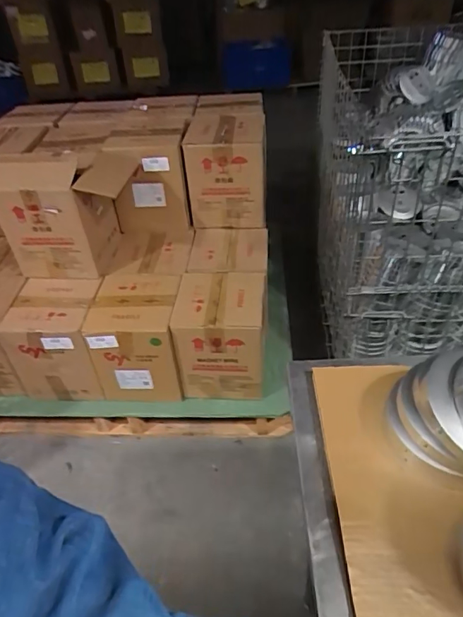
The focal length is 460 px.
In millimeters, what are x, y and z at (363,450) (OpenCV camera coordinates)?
(136, 146, 478)

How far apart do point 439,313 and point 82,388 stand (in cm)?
94.6

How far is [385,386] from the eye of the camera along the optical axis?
21.16 inches

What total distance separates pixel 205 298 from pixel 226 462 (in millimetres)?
442

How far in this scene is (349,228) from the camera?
1191mm

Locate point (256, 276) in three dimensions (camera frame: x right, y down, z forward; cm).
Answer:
(6.7, -8.6, 123.6)

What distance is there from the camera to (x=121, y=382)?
47.82 inches

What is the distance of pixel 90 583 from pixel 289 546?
2.914 feet

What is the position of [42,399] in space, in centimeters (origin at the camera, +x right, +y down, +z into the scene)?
(-52.4, 25.2, 128.3)

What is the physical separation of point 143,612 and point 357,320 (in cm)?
95.9

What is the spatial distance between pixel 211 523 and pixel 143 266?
698 mm

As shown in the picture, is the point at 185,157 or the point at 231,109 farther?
the point at 231,109

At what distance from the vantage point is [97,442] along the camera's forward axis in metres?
1.288

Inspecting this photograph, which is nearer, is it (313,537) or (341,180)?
(313,537)

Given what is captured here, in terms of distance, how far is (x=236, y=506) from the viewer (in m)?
1.163

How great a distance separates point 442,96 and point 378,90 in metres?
0.219

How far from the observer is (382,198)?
1360 mm

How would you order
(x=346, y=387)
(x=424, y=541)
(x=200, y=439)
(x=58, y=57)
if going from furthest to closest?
(x=58, y=57) → (x=200, y=439) → (x=346, y=387) → (x=424, y=541)

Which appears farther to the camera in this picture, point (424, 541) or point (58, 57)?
point (58, 57)

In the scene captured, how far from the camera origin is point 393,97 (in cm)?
156.1

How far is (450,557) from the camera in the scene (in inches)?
15.55

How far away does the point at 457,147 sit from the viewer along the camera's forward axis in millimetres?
1451

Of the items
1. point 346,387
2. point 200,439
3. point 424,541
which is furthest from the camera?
point 200,439
